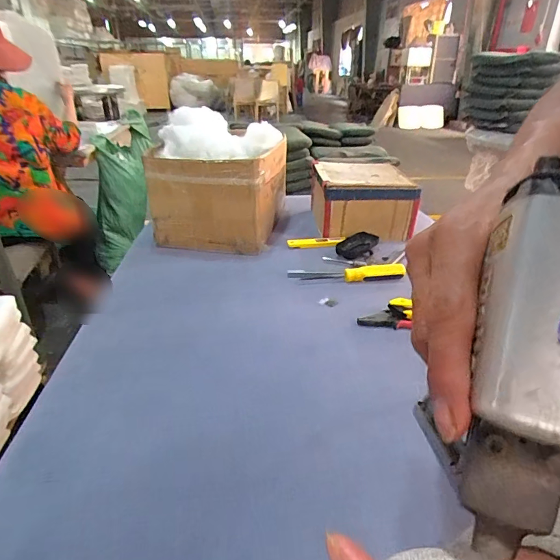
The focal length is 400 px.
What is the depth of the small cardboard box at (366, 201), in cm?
97.0
